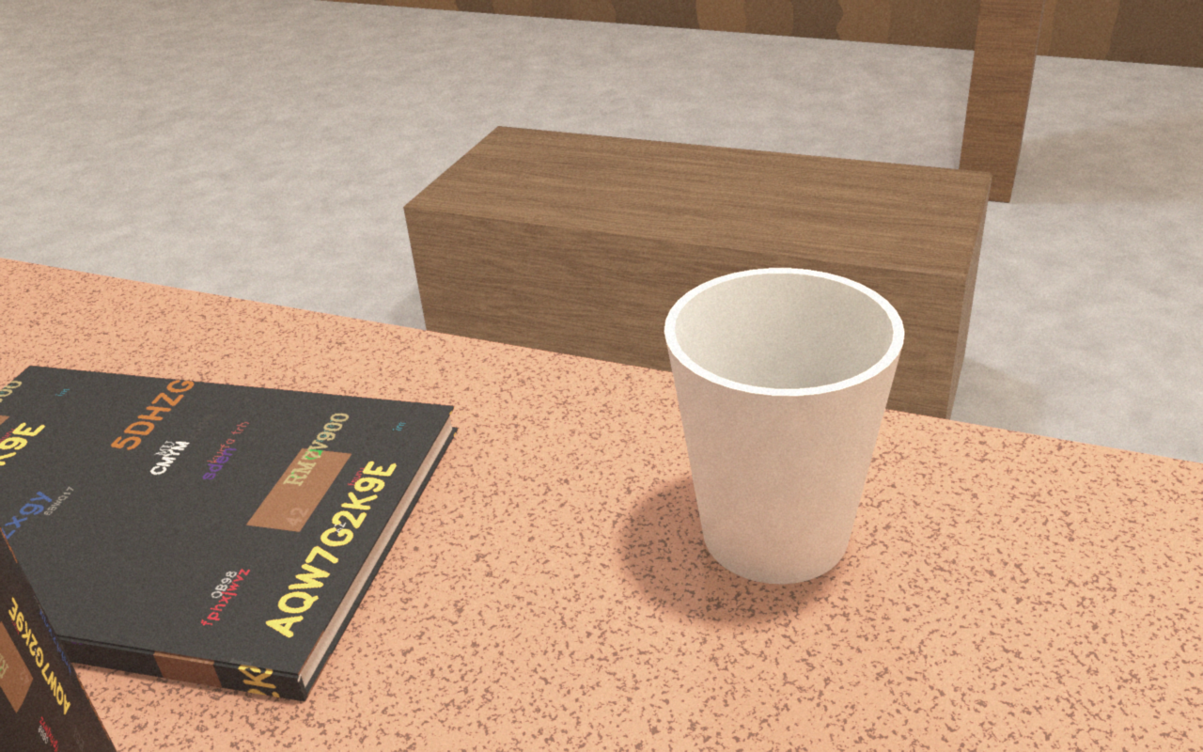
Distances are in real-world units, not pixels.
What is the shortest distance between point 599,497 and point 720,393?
104mm

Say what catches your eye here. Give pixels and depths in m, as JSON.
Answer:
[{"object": "cup", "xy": [781, 442], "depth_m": 0.312}]

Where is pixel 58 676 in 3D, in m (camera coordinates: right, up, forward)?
(-0.106, -0.059, 0.210)

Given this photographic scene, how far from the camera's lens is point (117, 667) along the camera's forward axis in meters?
0.344

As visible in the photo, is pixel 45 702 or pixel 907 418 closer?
pixel 45 702

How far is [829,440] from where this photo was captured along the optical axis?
313 mm

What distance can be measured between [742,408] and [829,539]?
0.067m

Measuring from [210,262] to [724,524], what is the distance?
6.670ft

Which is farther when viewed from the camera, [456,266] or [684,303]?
[456,266]

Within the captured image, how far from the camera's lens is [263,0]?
3796 millimetres

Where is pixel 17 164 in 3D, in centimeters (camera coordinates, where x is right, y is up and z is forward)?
(-145.6, 52.8, 268.9)

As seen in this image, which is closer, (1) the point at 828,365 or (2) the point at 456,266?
(1) the point at 828,365

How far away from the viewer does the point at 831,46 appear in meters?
3.007

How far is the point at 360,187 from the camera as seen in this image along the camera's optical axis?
7.995 ft

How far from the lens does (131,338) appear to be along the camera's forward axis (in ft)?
1.684

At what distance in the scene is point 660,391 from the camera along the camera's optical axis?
0.450 meters

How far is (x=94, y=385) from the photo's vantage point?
460 mm

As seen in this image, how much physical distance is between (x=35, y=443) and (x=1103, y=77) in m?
2.803
